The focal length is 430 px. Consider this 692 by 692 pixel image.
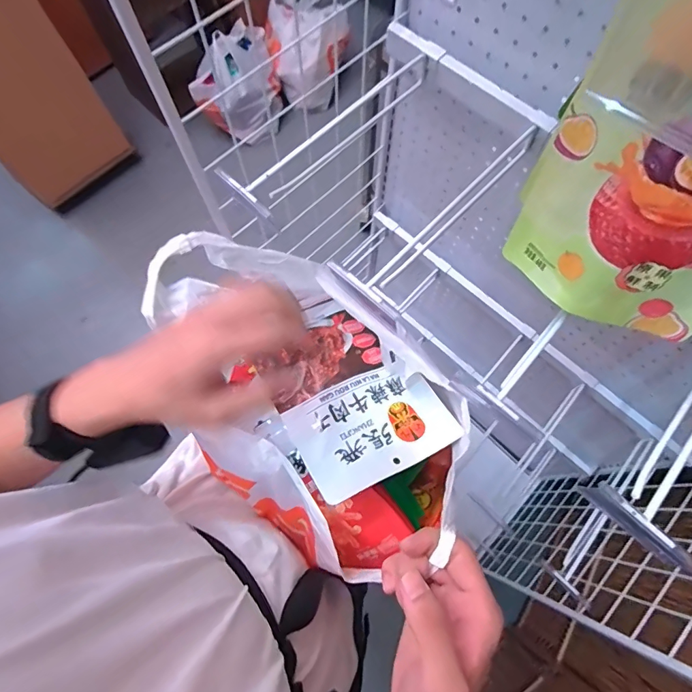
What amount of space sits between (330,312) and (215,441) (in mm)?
216

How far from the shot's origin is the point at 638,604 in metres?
0.571

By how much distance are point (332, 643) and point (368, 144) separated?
0.669 m

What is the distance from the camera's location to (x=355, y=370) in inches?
19.99

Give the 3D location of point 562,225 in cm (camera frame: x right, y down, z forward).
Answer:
(15.6, -8.7, 31.0)

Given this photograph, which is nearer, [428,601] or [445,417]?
[428,601]

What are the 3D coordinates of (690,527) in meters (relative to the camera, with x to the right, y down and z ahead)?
(0.479, 0.252, 0.596)

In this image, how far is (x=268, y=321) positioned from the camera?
28.8cm

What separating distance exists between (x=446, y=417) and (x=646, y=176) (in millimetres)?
300

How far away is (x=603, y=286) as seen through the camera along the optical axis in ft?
1.007

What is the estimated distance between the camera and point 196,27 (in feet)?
1.126

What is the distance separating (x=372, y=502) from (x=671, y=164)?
1.316 ft

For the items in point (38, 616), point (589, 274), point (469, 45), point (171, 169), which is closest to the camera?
point (38, 616)

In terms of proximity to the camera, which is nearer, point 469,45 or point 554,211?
point 554,211

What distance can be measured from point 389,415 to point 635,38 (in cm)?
36.5

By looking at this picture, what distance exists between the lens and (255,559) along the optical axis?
0.409 m

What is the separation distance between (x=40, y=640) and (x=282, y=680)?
0.178 metres

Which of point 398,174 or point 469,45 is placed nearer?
point 469,45

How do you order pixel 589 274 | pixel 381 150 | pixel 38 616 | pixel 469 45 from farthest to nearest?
pixel 381 150
pixel 469 45
pixel 589 274
pixel 38 616

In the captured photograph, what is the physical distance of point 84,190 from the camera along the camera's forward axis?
5.715 feet

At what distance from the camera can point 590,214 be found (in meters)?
0.287

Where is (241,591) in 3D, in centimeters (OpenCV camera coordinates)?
(-8.3, 19.4, 34.0)

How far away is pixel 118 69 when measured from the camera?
2015 mm
